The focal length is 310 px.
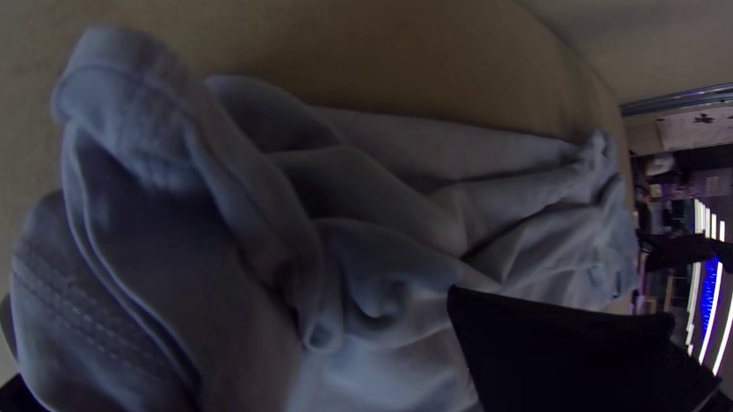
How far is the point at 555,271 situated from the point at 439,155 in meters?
0.143

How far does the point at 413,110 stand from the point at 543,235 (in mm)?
124

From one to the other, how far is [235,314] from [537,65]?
34.3 centimetres

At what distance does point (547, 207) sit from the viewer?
0.636ft

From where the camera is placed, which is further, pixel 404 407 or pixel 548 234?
pixel 548 234

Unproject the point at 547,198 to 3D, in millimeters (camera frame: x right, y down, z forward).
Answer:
(126, -6, 187)

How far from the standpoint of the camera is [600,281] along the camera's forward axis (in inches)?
9.75

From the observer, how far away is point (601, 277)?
24.4cm

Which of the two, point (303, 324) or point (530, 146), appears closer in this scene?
point (303, 324)

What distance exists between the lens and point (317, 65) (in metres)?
0.133

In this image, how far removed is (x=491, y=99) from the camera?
0.669 feet

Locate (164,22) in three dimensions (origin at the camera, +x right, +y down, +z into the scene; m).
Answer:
(-0.090, -0.084, 0.095)

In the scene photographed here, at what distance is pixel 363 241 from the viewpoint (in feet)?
0.325

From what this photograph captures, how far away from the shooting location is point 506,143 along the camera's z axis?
19.1 centimetres

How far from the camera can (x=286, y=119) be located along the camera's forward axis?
10.6 centimetres

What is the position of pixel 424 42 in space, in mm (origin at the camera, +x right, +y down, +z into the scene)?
(37, -105, 172)

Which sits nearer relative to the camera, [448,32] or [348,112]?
[348,112]

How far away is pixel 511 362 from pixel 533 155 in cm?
18.6

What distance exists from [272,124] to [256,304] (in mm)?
63

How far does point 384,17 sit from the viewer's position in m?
0.158

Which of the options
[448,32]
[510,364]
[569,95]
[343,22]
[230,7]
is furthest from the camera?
[569,95]

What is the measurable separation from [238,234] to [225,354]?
0.111 feet

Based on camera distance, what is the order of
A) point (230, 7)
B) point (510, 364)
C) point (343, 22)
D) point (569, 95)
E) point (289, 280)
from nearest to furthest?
1. point (510, 364)
2. point (289, 280)
3. point (230, 7)
4. point (343, 22)
5. point (569, 95)
